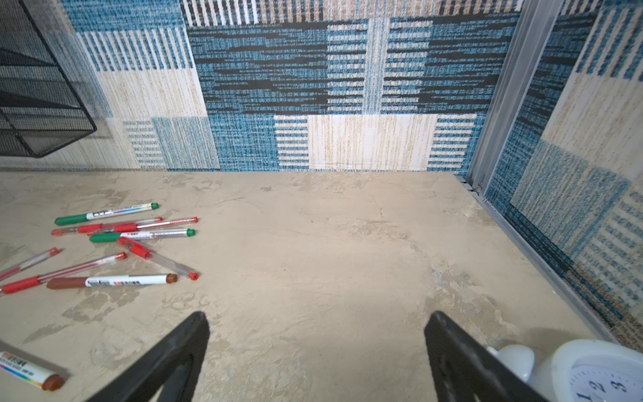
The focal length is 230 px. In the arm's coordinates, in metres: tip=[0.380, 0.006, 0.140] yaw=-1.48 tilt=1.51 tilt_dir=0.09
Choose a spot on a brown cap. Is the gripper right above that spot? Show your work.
Brown cap: at (54, 381)
Spot straight below the gripper: below the image
Gap right in the image: about -0.218 m
Gap up in the image: about 0.036 m
Image right, in the arm's axes = (cos(yaw), sin(yaw)) = (cos(-1.48), sin(-1.48)) = (0.091, -0.996)
Image up, in the arm's axes = (-sin(yaw), cos(yaw)) = (0.996, 0.091)
Move = gap right * image right + gap up * image up = -0.218 * (0.091, -0.996) + 0.036 * (0.996, 0.091) = (0.016, 0.220) m
Goal = tip + move = (0.380, 0.006) + (0.016, 0.220) = (0.396, 0.226) m
Distance to move = sqrt(0.016^2 + 0.220^2) = 0.221 m
Lined up (within 0.02 m)? 0.221 >= 0.02, so no
